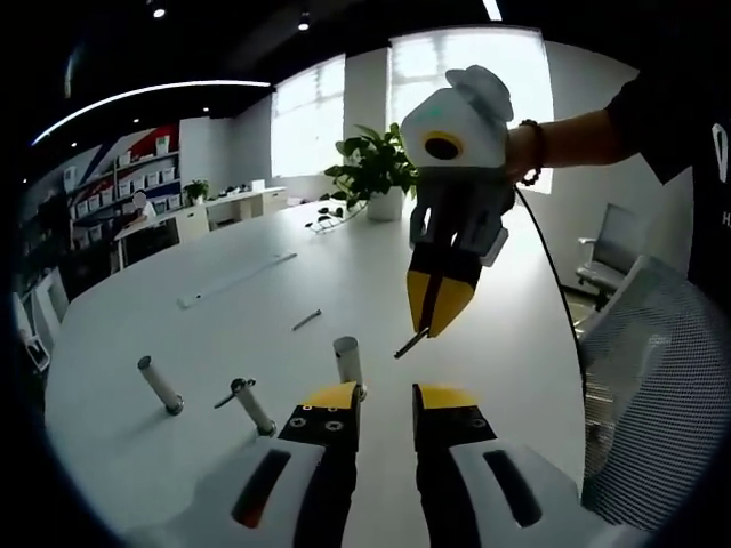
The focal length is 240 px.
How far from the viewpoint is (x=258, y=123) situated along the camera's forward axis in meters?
3.570

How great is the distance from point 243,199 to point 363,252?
10.800 ft

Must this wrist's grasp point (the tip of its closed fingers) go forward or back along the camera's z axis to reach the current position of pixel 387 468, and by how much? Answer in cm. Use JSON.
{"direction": "forward", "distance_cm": 2.4}

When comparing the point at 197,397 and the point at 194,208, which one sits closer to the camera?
the point at 197,397

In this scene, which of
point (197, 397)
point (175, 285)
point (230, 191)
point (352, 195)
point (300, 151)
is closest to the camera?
point (197, 397)

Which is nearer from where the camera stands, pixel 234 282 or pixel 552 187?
pixel 234 282

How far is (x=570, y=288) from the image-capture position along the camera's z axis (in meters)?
1.918

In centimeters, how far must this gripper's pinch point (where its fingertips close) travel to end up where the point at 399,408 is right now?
9.9

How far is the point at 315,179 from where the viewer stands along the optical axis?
331.3cm

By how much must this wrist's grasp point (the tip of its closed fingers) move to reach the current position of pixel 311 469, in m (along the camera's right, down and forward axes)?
(-0.021, -0.009, -0.070)

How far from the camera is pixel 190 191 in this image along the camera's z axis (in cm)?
228.0

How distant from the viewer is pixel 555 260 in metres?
1.941

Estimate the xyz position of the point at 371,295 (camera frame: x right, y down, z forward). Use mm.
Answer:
(-14, 27, 381)

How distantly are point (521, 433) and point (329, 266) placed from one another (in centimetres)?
43.2

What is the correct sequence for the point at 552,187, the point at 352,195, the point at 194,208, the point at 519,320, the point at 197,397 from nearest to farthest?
the point at 197,397
the point at 519,320
the point at 352,195
the point at 552,187
the point at 194,208

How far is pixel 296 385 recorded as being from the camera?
0.214m

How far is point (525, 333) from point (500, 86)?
0.291 metres

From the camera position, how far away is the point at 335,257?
0.531 m

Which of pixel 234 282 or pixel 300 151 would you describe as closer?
pixel 234 282

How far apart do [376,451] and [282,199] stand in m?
3.506

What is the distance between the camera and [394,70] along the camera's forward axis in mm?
2084

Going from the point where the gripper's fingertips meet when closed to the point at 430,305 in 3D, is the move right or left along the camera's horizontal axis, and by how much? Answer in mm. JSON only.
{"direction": "right", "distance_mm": 33}

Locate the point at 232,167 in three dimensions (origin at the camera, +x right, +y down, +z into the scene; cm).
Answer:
(-332.8, -248.4, 427.3)

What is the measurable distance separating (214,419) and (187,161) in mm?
5473

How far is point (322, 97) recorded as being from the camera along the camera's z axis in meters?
2.755

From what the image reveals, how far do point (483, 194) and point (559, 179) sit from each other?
7.748 feet

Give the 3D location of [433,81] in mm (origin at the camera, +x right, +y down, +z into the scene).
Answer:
(578, -2148, 1954)
